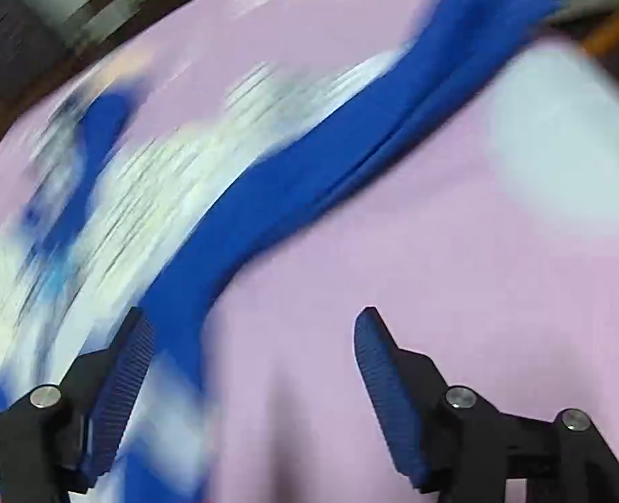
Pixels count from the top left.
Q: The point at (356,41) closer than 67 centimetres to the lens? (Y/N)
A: Y
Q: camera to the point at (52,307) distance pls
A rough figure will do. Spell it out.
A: thirty-two centimetres
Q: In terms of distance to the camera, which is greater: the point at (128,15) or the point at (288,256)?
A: the point at (128,15)
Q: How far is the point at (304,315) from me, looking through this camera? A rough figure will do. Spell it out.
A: twenty-two centimetres
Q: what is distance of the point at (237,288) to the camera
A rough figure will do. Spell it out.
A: twenty-five centimetres
